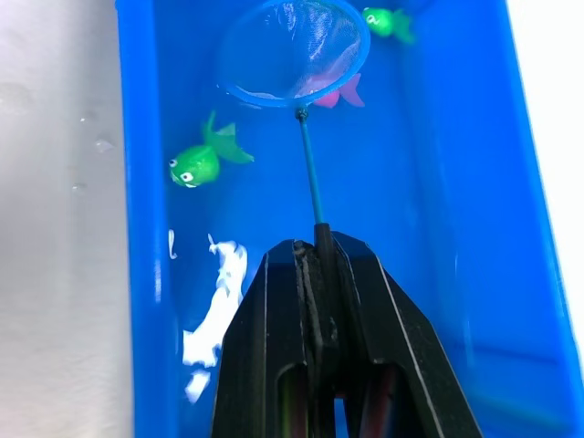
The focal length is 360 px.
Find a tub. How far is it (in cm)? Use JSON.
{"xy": [147, 275], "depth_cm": 10.7}
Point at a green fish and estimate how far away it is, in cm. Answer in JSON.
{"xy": [203, 163], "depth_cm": 15.6}
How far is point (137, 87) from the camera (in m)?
0.116
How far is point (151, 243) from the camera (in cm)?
10.9
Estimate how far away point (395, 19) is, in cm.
20.9
